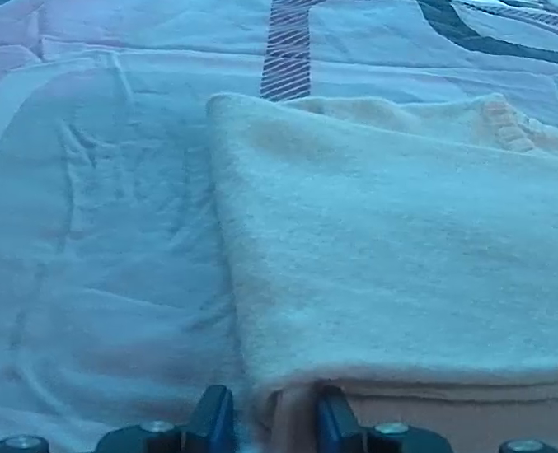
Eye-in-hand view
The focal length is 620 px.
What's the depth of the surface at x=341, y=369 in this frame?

It's about 14.7 centimetres away.

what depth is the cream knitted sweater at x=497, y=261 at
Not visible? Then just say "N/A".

It's 18.7 centimetres away.

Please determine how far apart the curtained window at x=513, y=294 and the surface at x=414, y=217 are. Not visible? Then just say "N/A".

N/A

